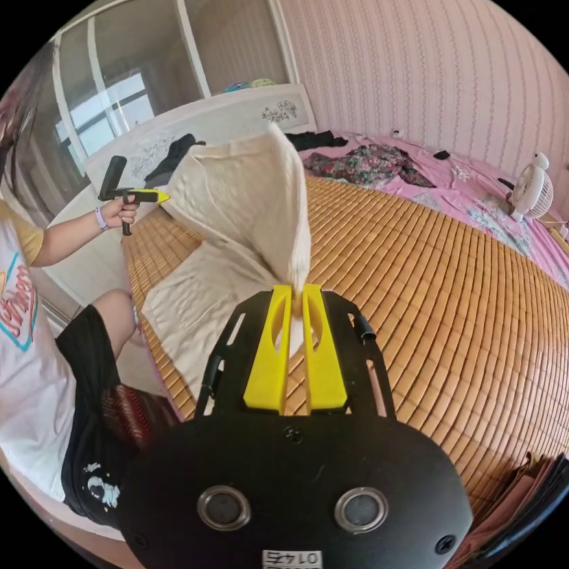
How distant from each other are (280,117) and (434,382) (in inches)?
75.03

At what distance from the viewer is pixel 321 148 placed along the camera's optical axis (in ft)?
3.524

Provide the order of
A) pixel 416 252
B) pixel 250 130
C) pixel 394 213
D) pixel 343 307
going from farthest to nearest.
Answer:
pixel 250 130
pixel 394 213
pixel 416 252
pixel 343 307

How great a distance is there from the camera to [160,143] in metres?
0.856

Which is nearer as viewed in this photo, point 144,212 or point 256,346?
point 256,346

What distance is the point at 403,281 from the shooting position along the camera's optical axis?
34.1 centimetres

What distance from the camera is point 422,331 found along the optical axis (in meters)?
0.272

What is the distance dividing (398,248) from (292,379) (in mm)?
363

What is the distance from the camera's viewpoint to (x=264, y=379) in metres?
0.065

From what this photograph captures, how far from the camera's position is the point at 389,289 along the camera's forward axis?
340 millimetres

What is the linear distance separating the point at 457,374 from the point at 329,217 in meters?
0.488

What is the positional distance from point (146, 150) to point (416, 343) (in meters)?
1.501

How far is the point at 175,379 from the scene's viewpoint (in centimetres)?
30.8

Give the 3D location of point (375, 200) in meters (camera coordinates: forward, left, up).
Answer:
(0.545, -0.291, 0.274)

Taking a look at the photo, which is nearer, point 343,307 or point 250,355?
point 250,355

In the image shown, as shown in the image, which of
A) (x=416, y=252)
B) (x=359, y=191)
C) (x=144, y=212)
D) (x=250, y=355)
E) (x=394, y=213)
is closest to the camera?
(x=250, y=355)

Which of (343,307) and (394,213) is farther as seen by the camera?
(394,213)

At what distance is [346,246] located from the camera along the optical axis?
1.454 ft

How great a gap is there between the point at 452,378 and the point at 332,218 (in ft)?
1.572

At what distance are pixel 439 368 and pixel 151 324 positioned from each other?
0.596 meters

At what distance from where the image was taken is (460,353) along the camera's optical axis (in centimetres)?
22.4

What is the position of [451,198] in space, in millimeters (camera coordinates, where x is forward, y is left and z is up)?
(493, -608, 318)

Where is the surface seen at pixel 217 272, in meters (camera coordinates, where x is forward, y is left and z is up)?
(0.456, 0.166, 0.030)
